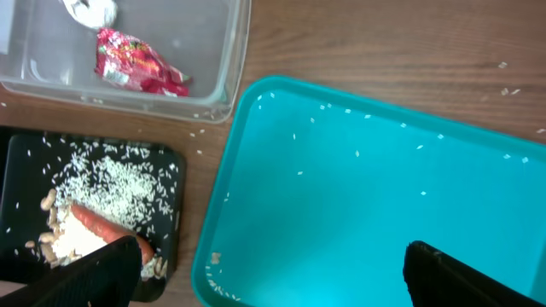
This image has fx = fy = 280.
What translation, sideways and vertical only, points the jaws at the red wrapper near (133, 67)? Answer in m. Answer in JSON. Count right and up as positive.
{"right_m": -0.175, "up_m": 0.018}
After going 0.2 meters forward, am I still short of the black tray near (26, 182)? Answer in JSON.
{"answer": true}
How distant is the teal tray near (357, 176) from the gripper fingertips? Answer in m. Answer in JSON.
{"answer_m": 0.266}
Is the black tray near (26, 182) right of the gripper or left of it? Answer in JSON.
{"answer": "left"}
